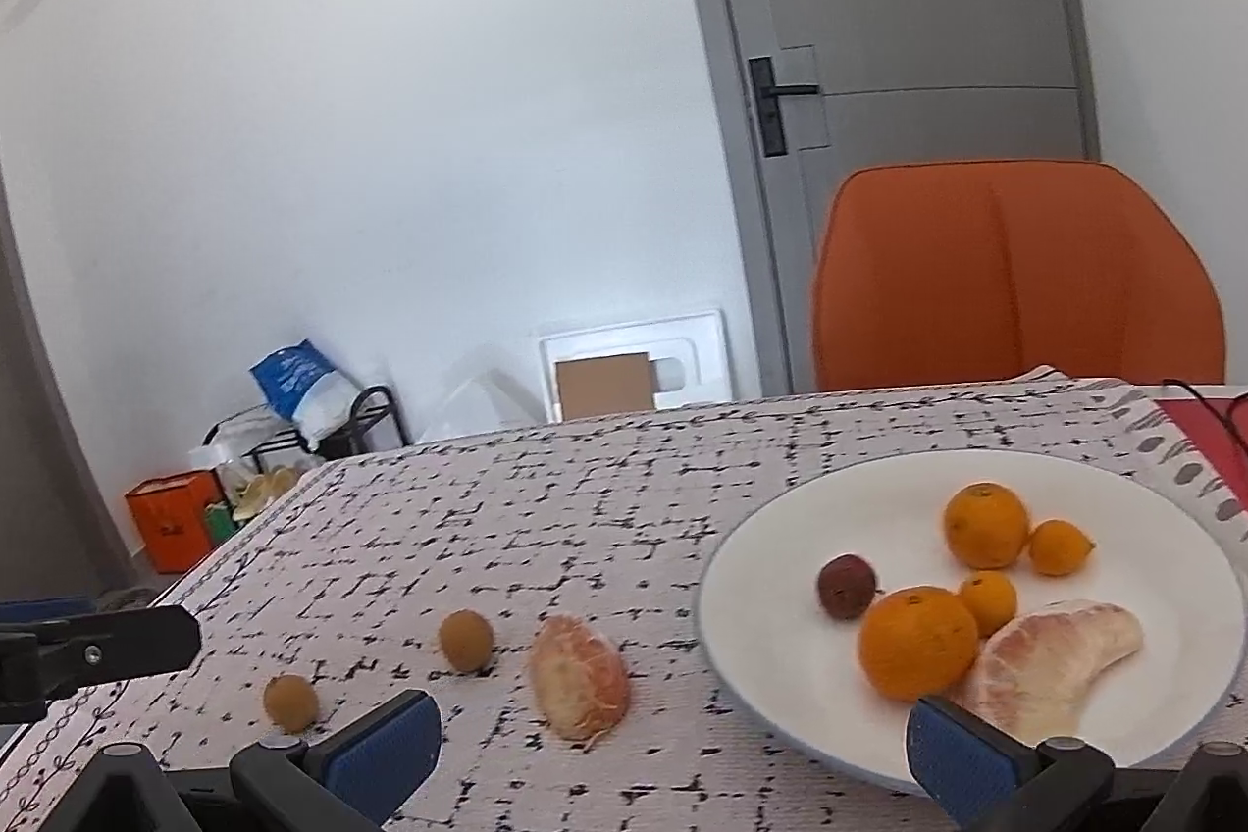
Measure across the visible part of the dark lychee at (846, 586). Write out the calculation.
Real span ≈ 2.5 cm
Edge pixels: (824, 609), (869, 564)
Span in pixels = √((869 − 824)² + (609 − 564)²) = 64 px
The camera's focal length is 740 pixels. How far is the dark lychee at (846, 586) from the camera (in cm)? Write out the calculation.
Depth = focal length × real span ÷ span in pixels = 740 × 2.5 ÷ 64 = 28.9 cm
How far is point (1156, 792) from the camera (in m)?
0.072
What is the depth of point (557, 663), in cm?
28.6
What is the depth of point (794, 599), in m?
0.294
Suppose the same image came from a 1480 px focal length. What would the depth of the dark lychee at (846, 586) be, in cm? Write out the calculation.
Depth = focal length × real span ÷ span in pixels = 1480 × 2.5 ÷ 64 = 57.8 cm
